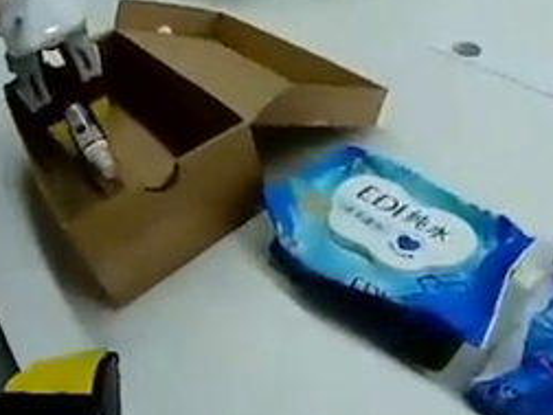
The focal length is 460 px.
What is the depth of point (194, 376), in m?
0.274
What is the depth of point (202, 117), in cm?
38.9
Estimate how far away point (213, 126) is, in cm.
38.0
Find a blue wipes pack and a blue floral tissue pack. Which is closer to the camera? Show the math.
Blue wipes pack: at (527, 391), depth ≈ 22.3 cm
Blue floral tissue pack: at (391, 251), depth ≈ 29.4 cm
Compare the depths: 22.3 < 29.4
Closer: blue wipes pack
